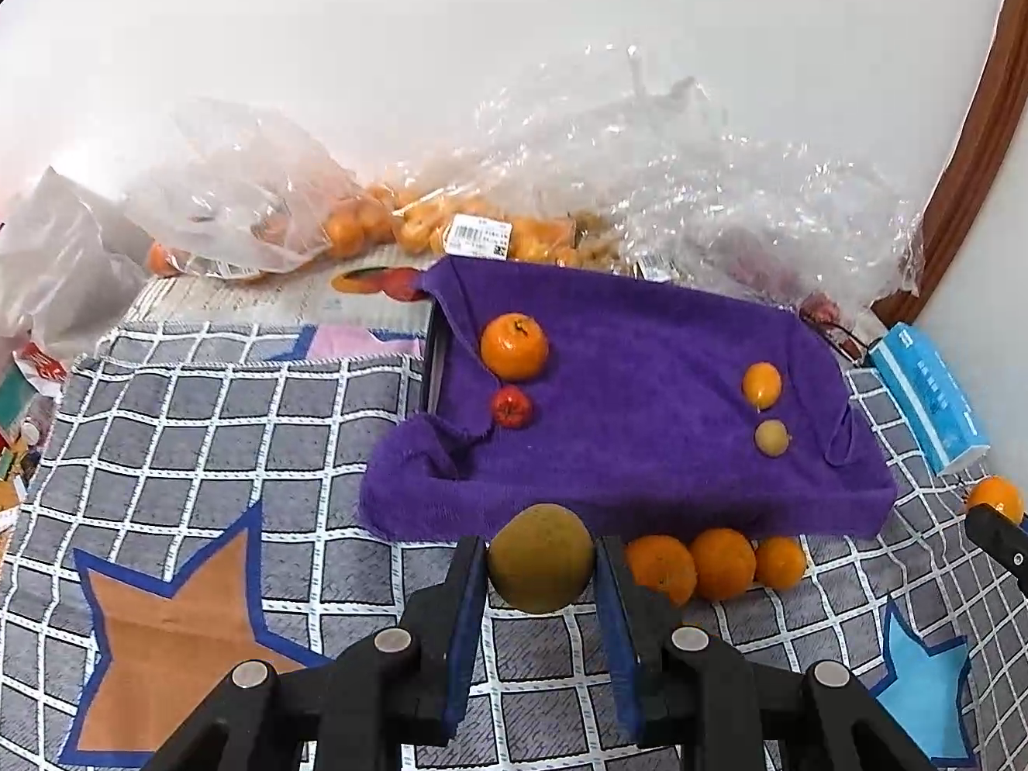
The arm must reach the greenish-brown fruit @ <539, 567>, starting from the oval orange fruit @ <762, 382>; which direction across the image is that, right or left?
=> left
Should the photographer's focus distance for the greenish-brown fruit @ <539, 567> be set farther or nearer compared with that for the tangerine @ <515, 347>?
=> nearer
To crop this photo so the tangerine @ <515, 347> is cut out but the oval orange fruit @ <762, 382> stays in, which side should be trimmed: right or left?
=> left
Does the small red fruit @ <510, 407> fail to be nearer the camera than the greenish-brown fruit @ <539, 567>?
=> yes
For a vector drawn from the tangerine @ <515, 347> to the small green-brown fruit @ <771, 437> in image coordinates, does its horizontal component point right or left?
=> right
